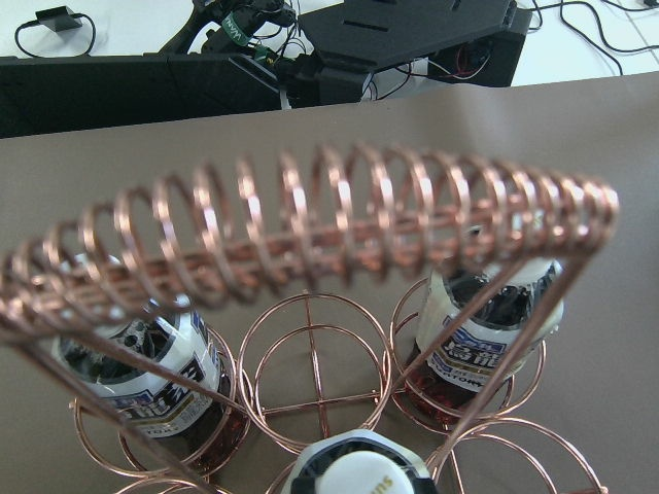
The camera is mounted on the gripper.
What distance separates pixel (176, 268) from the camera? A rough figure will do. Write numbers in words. One hundred one millimetres
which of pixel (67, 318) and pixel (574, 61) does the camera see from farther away Pixel (574, 61)
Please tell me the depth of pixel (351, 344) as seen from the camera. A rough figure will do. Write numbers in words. Three hundred eighty-five millimetres
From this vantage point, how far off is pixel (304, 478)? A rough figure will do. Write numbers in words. One hundred fifty-nine millimetres
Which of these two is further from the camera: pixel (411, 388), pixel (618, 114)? Pixel (618, 114)
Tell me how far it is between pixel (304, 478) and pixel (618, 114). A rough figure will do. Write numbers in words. Five hundred six millimetres
